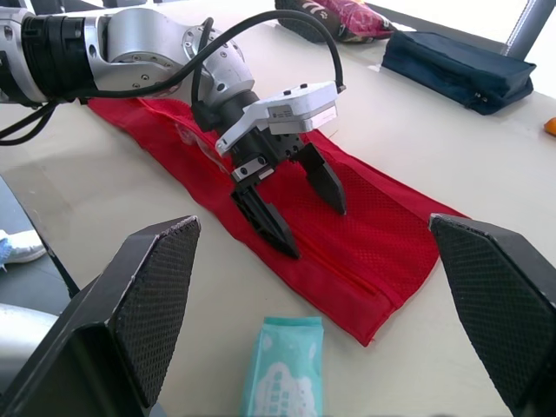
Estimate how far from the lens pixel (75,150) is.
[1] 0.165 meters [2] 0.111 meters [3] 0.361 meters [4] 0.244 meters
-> 3
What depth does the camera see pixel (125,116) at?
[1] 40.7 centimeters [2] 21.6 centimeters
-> 1
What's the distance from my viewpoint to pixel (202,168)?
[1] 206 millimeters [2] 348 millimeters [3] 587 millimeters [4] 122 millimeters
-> 2
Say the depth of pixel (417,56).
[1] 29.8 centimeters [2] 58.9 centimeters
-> 2
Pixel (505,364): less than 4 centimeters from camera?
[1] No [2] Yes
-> 1
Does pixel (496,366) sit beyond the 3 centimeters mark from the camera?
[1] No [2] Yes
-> 2
